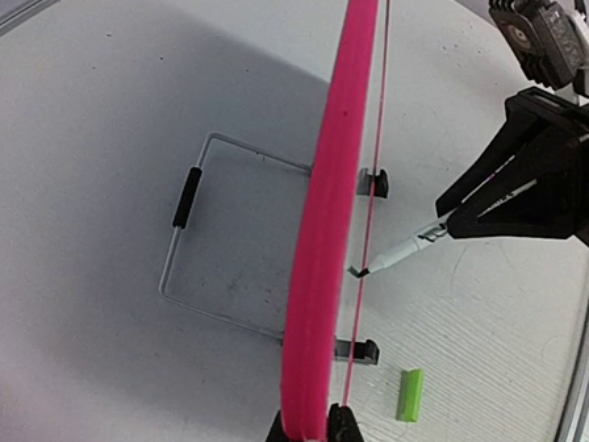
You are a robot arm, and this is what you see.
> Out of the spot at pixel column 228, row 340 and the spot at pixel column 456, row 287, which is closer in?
The spot at pixel column 228, row 340 is in front.
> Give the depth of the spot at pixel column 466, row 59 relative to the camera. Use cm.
Around 55.8 centimeters.
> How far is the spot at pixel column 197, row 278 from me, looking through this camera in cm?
The depth is 33.8 centimeters.
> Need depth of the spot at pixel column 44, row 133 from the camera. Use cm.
That's 36.1 centimeters.
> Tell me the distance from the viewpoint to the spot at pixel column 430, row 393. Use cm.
33.5 centimeters or so.
